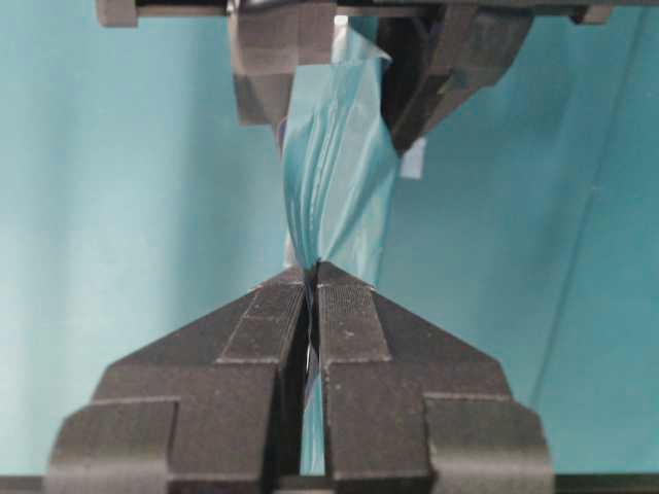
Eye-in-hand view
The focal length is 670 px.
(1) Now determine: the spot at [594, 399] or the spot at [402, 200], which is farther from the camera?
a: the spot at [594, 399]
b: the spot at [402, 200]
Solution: a
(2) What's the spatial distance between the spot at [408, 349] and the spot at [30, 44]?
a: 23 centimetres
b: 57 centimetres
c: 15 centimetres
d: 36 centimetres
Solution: a
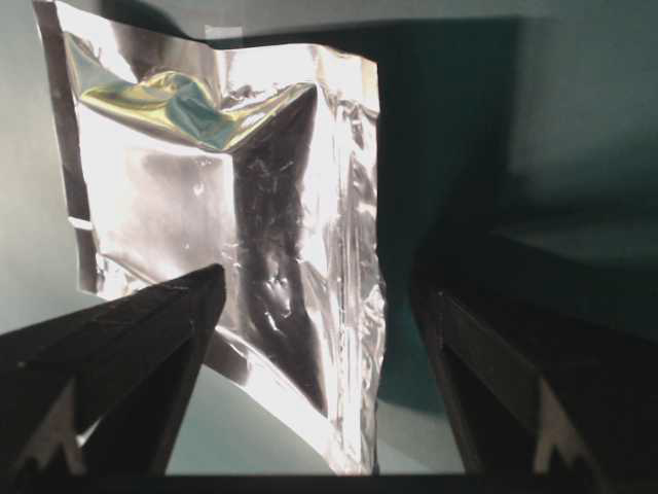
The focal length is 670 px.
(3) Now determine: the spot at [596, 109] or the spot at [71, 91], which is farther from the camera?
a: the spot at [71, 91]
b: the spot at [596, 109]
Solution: a
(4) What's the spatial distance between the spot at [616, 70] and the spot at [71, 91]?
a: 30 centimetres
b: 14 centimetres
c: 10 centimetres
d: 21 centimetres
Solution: d
